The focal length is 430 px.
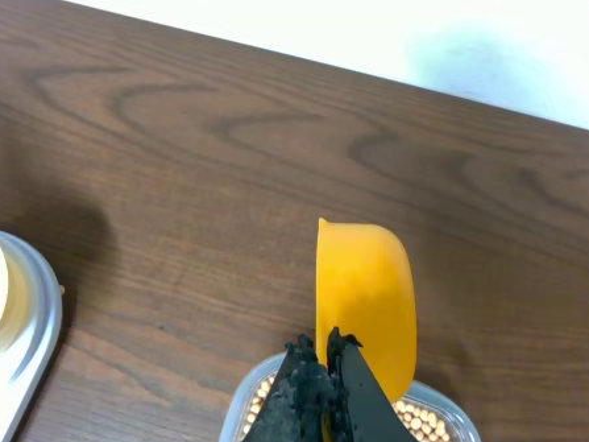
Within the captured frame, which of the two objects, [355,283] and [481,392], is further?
[481,392]

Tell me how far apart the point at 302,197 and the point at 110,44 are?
26.5 cm

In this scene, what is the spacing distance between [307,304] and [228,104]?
0.697 ft

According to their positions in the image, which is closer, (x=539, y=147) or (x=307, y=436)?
(x=307, y=436)

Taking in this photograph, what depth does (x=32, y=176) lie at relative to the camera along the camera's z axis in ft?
1.304

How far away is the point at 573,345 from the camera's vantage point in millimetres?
352

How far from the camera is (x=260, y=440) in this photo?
0.060 m

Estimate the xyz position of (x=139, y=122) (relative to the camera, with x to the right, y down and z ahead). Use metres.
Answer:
(-0.150, -0.096, 0.420)

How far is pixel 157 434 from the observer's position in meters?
0.323

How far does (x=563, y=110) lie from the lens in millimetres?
423

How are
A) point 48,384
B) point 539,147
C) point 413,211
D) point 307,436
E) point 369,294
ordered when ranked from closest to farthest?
point 307,436 → point 369,294 → point 48,384 → point 413,211 → point 539,147

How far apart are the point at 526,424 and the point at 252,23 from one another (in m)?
0.437

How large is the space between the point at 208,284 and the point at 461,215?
9.34 inches

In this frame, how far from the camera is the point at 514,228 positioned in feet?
1.278

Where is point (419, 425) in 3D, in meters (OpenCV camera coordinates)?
(0.084, 0.137, 0.281)

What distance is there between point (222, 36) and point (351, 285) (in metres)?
0.418

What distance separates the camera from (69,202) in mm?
389

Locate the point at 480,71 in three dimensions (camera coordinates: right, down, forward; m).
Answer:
(0.182, -0.146, 0.411)

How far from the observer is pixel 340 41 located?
0.425 meters

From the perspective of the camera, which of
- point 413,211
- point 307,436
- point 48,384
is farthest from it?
point 413,211

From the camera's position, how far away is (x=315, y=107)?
43.1cm

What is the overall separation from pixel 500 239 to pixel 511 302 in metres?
0.058

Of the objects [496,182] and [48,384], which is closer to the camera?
[48,384]
